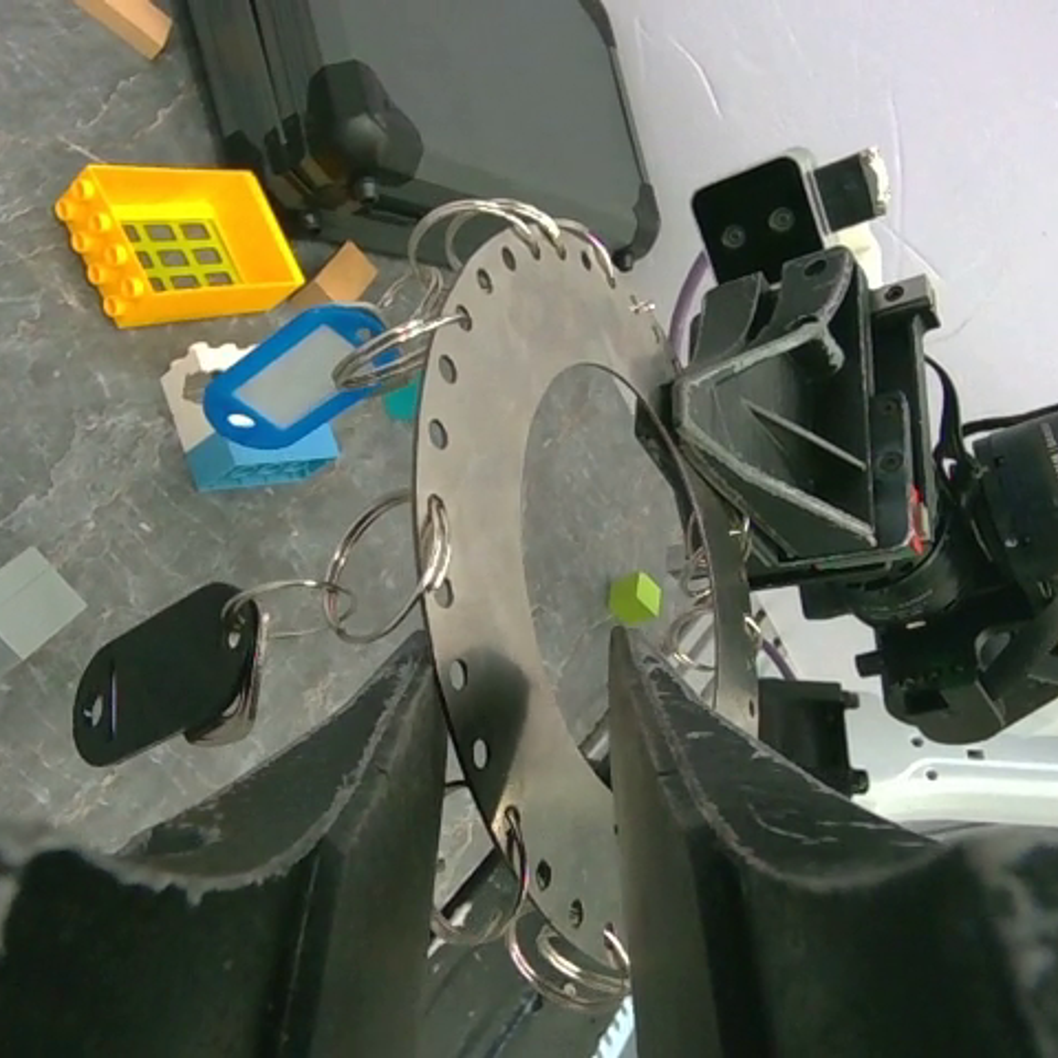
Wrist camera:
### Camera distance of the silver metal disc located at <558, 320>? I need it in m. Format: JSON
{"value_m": 0.173}

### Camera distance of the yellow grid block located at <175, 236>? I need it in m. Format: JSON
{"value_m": 0.450}

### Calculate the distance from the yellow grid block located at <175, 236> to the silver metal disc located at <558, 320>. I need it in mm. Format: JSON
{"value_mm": 343}

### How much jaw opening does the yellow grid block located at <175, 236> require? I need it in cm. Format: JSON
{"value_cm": 10.2}

